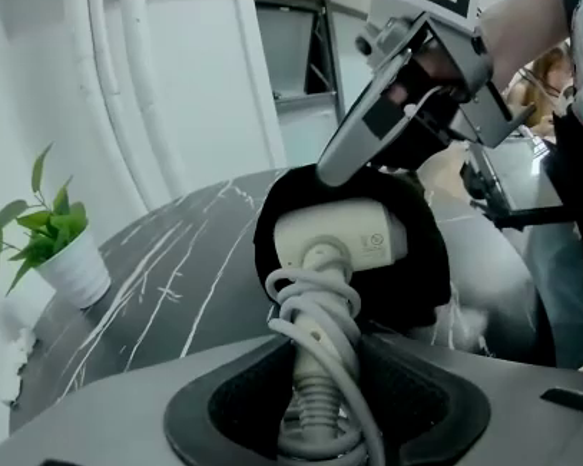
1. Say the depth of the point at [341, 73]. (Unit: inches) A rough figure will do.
Roughly 63 in from the viewpoint.
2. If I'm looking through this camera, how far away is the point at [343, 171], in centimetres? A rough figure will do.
15 cm, roughly.
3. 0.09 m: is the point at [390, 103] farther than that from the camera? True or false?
true
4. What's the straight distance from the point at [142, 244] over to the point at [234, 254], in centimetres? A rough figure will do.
My estimate is 24 cm.
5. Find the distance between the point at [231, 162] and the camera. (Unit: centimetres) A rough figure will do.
Approximately 105 cm.
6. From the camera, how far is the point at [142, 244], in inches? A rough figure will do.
The depth is 16 in.
